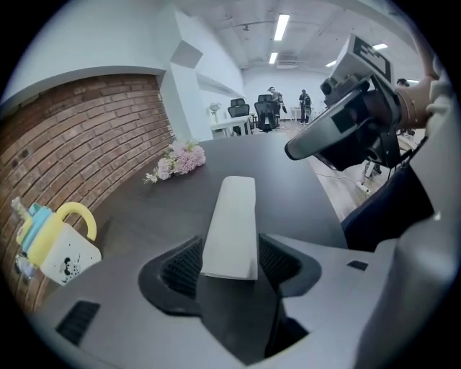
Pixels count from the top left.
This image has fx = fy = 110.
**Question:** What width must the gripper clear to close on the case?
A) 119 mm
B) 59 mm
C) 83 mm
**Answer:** B

